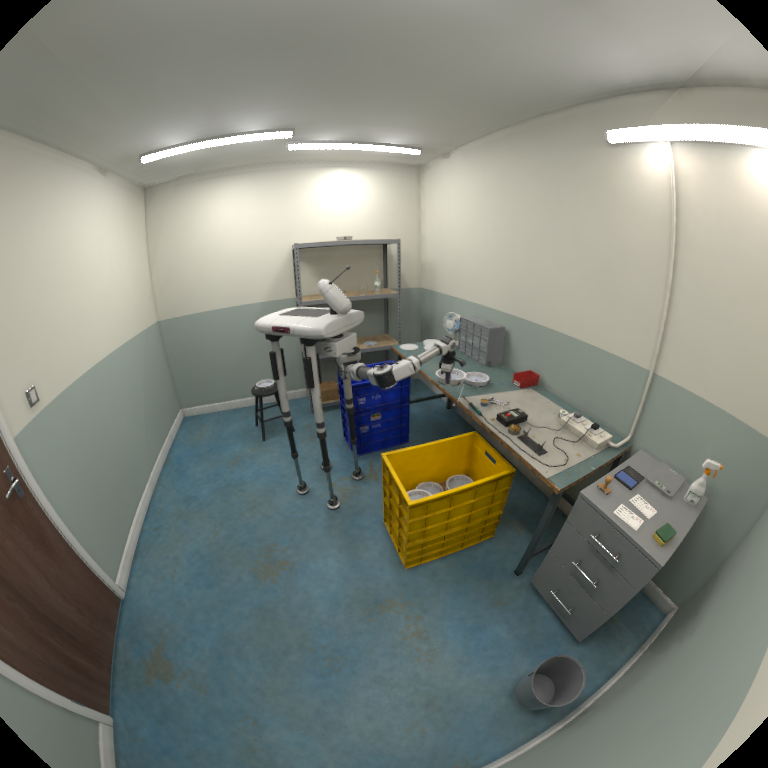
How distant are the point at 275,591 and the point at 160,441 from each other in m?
1.901

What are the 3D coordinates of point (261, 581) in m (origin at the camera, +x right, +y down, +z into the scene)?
(-0.694, 1.119, 1.389)

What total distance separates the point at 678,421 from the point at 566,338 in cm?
85.7

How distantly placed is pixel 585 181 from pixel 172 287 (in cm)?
353.9

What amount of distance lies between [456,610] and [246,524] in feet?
4.653

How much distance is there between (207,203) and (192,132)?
114.2 centimetres

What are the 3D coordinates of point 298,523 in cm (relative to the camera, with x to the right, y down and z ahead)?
(-56.2, 91.7, 181.7)

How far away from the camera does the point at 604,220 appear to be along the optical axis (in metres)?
1.163

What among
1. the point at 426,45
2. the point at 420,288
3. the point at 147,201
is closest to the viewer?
the point at 426,45

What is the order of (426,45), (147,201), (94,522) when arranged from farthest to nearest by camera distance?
(147,201), (94,522), (426,45)

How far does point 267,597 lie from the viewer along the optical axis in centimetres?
129.8

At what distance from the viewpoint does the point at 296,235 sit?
108.43 inches

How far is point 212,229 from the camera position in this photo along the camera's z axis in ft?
7.973

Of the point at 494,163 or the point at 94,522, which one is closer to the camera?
the point at 94,522

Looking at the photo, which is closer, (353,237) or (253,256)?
(253,256)

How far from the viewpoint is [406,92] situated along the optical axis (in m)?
1.190

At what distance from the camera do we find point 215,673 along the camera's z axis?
0.827 metres

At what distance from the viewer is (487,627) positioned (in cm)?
112.7

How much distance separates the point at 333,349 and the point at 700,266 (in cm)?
183.1

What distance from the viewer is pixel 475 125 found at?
1.593 meters

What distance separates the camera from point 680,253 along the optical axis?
814mm

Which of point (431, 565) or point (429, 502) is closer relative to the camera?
point (429, 502)

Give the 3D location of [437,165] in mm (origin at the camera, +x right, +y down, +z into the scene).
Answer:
(538, -2196, 2504)
